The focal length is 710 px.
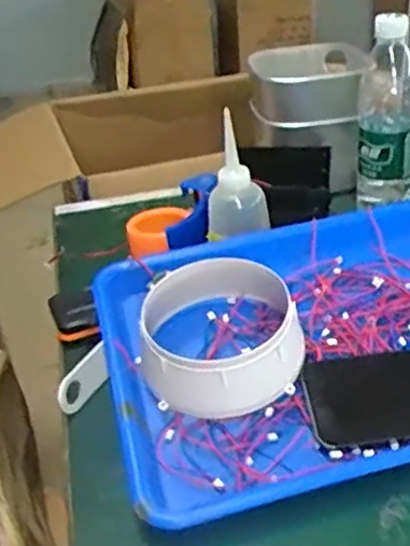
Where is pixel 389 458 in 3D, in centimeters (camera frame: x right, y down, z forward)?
(12.3, 12.3, 46.9)

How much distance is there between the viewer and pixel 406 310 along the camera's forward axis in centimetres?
57.1

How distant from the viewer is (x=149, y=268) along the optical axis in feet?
2.031

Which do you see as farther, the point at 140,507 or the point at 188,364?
the point at 188,364

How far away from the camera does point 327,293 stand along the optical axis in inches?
23.65

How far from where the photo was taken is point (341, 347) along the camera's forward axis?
554 mm

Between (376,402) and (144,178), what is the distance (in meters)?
0.554

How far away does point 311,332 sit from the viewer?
0.568m

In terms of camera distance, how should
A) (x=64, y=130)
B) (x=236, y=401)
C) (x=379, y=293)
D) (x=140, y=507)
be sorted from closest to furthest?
(x=140, y=507) → (x=236, y=401) → (x=379, y=293) → (x=64, y=130)

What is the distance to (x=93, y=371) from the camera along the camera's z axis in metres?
0.579

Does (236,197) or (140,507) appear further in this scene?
(236,197)

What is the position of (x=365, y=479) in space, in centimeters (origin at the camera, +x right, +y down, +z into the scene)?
(10.5, 13.5, 46.2)

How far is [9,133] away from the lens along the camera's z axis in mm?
1326

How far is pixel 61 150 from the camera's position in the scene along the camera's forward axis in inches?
56.23

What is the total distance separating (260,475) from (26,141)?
1045 mm

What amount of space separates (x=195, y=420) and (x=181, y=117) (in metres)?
0.952

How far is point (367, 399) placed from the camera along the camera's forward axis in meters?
0.519

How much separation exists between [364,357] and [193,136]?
3.227ft

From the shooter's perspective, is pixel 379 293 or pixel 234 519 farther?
pixel 379 293

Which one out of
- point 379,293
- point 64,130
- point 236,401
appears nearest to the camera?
point 236,401

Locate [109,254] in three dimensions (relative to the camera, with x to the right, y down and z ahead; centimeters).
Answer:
(-8.5, -1.7, 63.4)

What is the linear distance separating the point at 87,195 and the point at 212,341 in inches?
17.46

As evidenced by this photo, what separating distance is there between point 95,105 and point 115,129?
0.100 m
